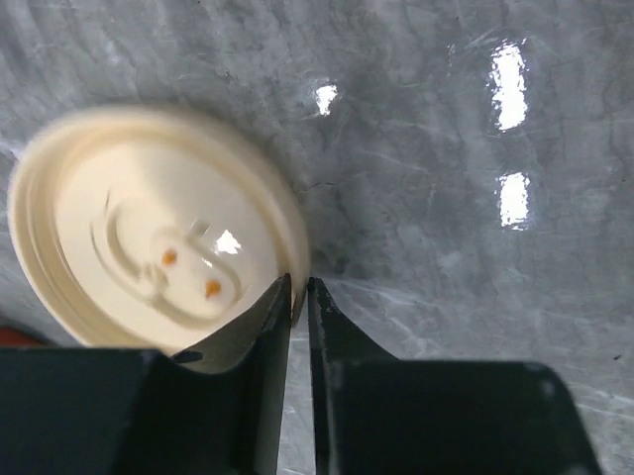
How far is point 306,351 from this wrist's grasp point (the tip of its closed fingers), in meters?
0.04

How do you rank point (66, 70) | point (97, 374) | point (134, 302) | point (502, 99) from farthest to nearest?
point (134, 302) > point (66, 70) > point (502, 99) > point (97, 374)

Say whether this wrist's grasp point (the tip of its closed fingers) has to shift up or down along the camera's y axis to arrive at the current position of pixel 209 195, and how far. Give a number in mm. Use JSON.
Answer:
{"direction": "up", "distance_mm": 34}

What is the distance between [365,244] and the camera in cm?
14.7

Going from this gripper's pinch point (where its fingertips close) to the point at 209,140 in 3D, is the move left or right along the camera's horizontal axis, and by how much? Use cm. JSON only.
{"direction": "left", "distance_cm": 3.0}

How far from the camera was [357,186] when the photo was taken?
0.451 feet

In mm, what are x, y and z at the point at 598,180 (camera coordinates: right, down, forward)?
(90, -19, 121)

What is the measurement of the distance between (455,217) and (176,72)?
109 millimetres

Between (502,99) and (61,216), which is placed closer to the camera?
(502,99)

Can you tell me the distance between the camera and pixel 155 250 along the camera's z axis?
0.15m

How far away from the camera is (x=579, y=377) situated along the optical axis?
15.3cm

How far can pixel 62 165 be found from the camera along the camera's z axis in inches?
5.64

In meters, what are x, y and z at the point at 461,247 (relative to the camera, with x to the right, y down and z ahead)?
(0.053, 0.003, 0.140)

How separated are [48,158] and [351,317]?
0.428 ft

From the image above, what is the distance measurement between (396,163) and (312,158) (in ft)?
0.10

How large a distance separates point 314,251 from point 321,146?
41 millimetres

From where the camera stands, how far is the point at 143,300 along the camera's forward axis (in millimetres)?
163

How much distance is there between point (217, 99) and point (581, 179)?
12.3cm

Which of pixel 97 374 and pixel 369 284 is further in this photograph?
pixel 369 284

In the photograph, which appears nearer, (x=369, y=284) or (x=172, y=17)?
(x=172, y=17)

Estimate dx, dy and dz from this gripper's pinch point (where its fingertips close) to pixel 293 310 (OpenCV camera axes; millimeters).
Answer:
(-3, 11, 7)

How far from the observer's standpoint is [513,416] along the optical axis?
30 millimetres

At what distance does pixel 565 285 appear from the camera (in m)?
0.14

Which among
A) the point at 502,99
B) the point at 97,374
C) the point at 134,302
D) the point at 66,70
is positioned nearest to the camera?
the point at 97,374

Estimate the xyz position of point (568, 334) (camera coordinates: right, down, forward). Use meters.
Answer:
(0.096, 0.036, 0.146)

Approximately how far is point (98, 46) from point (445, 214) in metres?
0.14

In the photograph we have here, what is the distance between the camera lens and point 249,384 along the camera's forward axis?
78 mm
